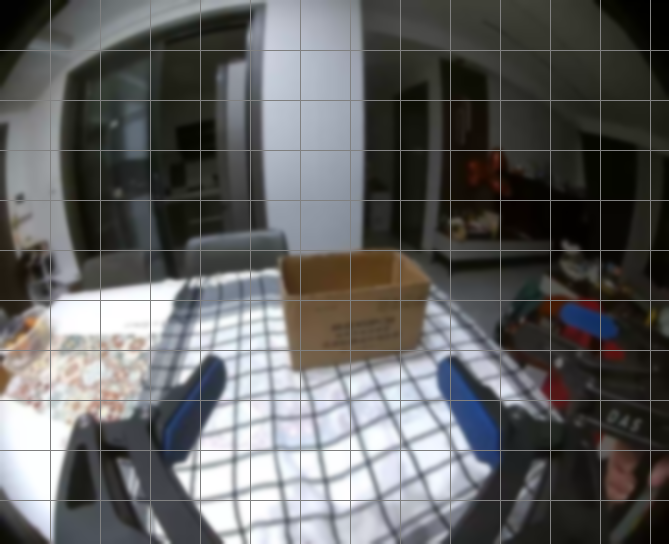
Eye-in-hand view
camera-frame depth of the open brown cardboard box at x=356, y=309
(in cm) 37.8
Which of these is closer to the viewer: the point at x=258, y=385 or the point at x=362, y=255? point at x=258, y=385
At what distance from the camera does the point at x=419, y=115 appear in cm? 239.7
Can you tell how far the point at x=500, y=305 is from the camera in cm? 188.4
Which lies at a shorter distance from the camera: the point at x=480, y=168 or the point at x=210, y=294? point at x=210, y=294
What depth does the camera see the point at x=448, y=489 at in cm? 21.7
